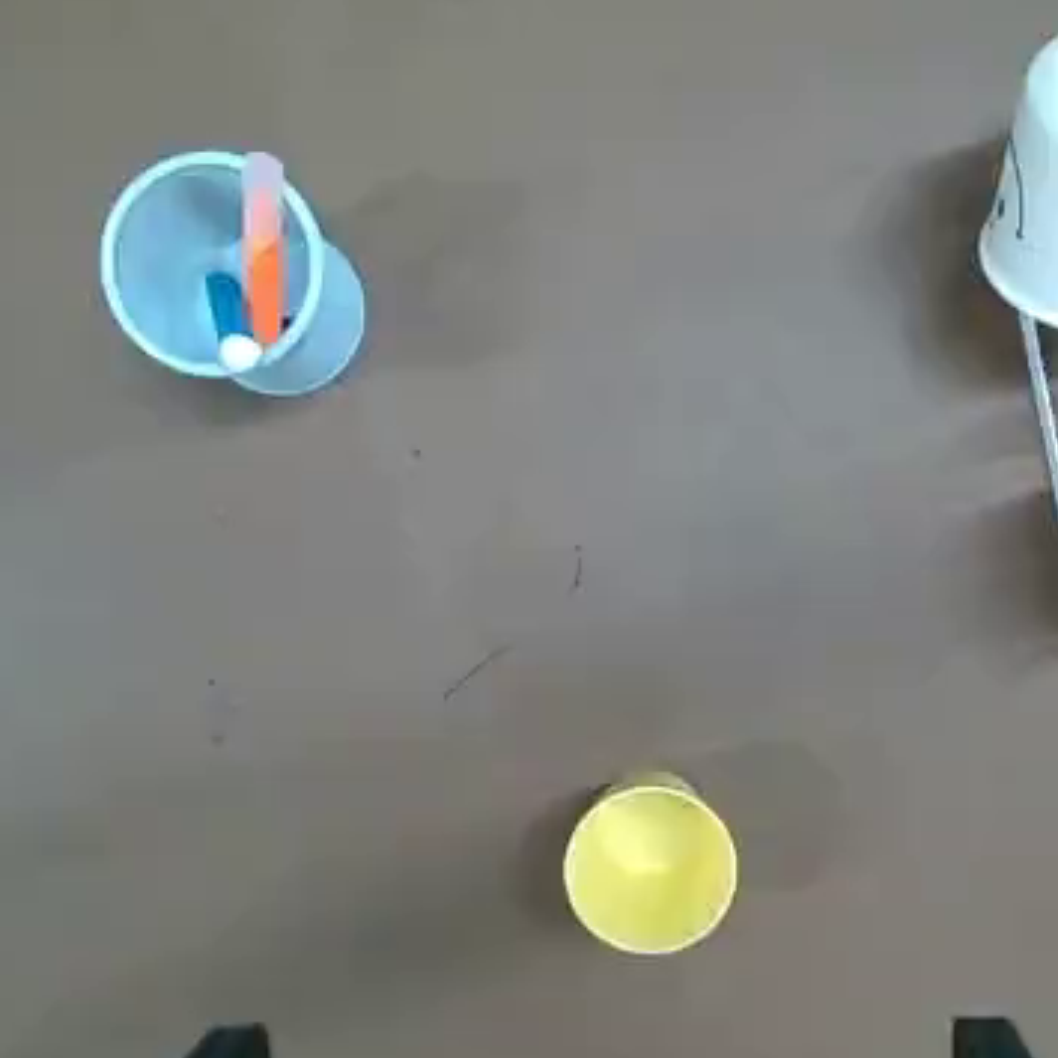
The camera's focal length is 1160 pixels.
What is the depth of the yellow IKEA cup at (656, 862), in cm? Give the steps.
Actual span ≈ 8.2 cm
Opposite edges: (588, 931), (710, 809)
Span in pixels = √((710 - 588)² + (931 - 809)²) = 173 px
Depth = focal length × actual span / span in pixels = 1160 × 8.2 / 173 = 55.0 cm
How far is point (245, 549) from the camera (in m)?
0.575
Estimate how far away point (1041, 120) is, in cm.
42.6
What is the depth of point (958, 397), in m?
0.577
